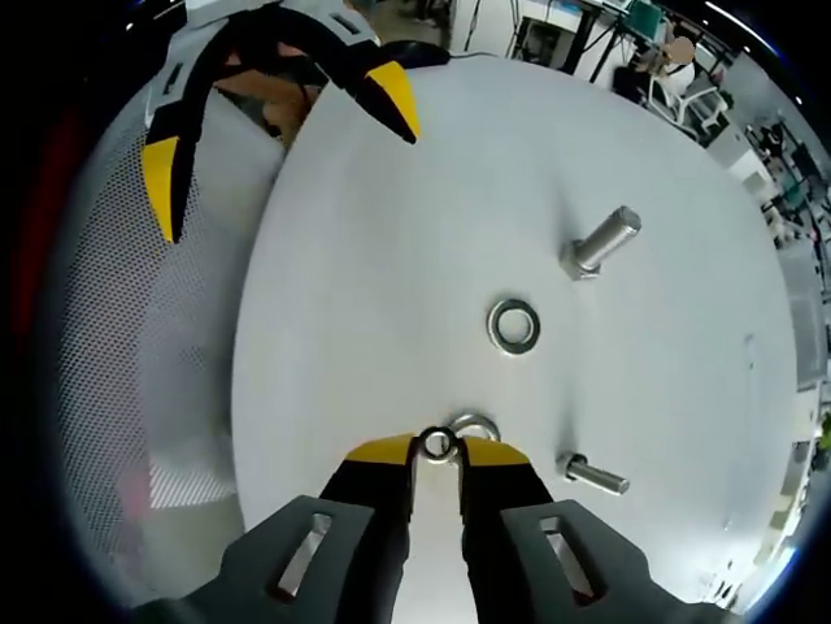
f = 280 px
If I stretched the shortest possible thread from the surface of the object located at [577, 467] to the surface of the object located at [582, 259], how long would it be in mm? around 115mm
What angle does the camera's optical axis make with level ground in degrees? around 74 deg
